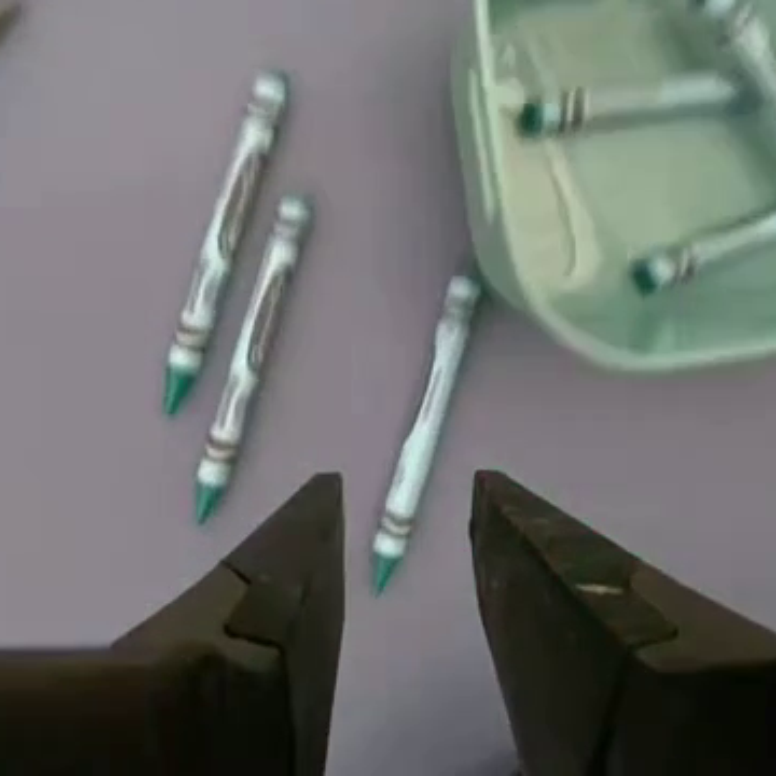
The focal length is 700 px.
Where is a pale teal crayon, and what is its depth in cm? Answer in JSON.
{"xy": [464, 289], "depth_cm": 19.3}
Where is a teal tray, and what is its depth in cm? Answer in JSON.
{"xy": [578, 201], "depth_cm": 19.1}
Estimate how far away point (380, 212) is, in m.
0.189
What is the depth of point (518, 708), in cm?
9.1
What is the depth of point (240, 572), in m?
0.070
